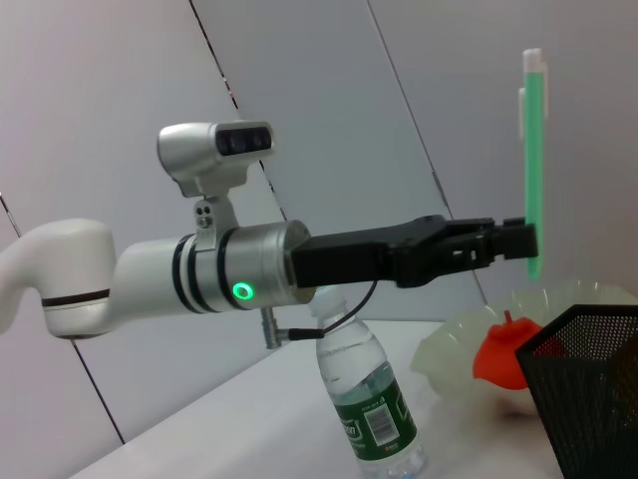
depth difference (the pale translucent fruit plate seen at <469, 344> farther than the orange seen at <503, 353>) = 4 inches.
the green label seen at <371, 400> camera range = 20 inches.
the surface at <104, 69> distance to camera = 38 inches.
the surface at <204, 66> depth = 41 inches.
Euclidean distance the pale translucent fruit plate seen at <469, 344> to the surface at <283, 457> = 9 inches.
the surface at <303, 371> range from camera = 36 inches.
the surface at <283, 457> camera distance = 26 inches.
